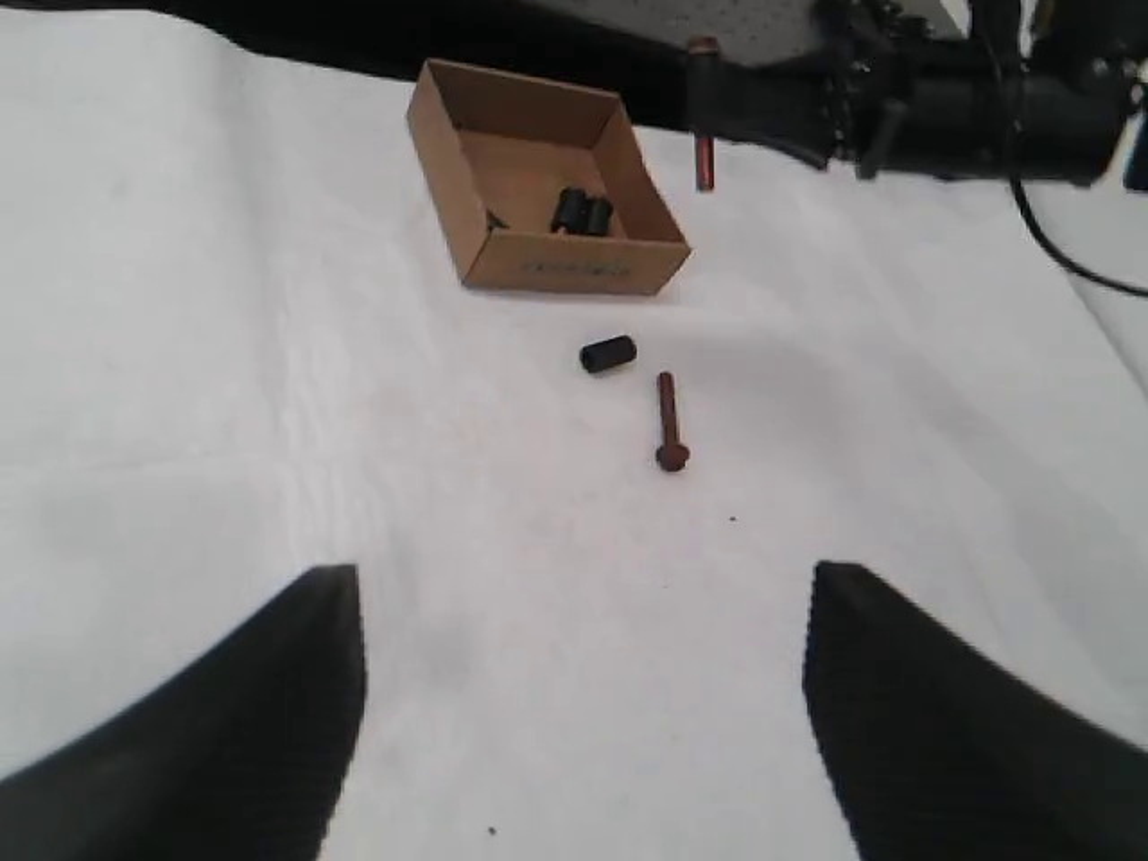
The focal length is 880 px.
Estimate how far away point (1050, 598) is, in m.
0.638
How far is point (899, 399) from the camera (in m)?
0.690
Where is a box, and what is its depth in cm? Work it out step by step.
Pixel: (571, 266)
Edges: (421, 173), (654, 183)
Apparent size = sqrt((654 - 421)^2 + (183 - 173)^2) = 233 px
True size ≈ 16.4 cm
Depth = focal length * true size / apparent size = 880 * 16.4 / 233 = 61.9 cm
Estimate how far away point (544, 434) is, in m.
0.519
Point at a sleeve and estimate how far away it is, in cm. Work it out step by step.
Pixel: (612, 354)
Edges: (580, 362), (635, 347)
Apparent size = sqrt((635 - 580)^2 + (362 - 347)^2) = 57 px
True size ≈ 3.8 cm
Depth = focal length * true size / apparent size = 880 * 3.8 / 57 = 58.7 cm
